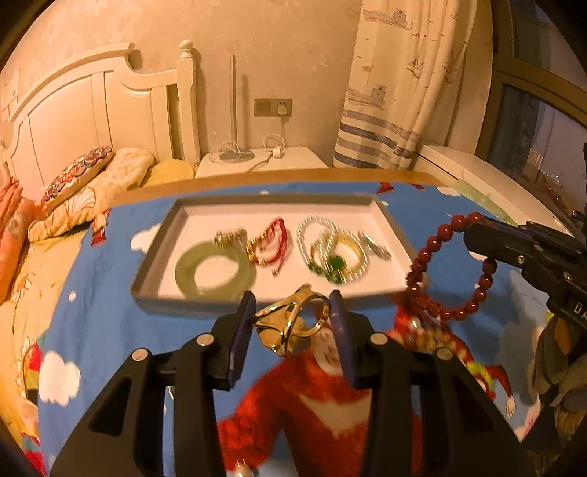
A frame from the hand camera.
### The point at [463, 248] is how far from the point at [374, 216]?
a) 26cm
b) 16cm
b) 16cm

### Is the point at [463, 248] or is the point at [336, 154] the farther one from the camera?
a) the point at [463, 248]
b) the point at [336, 154]
b) the point at [336, 154]

### For my depth test, please say which of the point at [324, 271] and the point at [473, 210] is the farther object.
a) the point at [473, 210]
b) the point at [324, 271]
a) the point at [473, 210]

### What's the depth to the point at [374, 216]?
a) 32cm
b) 54cm
a) 32cm

### What's the depth to the point at [258, 152]?
a) 95cm
b) 196cm
c) 46cm
a) 95cm

### The point at [180, 287] is how far from the camera?
a) 20cm
b) 38cm
a) 20cm

### Please determine how far apart the point at [473, 210] and the point at [180, 287] are.
a) 26cm
b) 57cm
c) 6cm
d) 12cm
b) 57cm

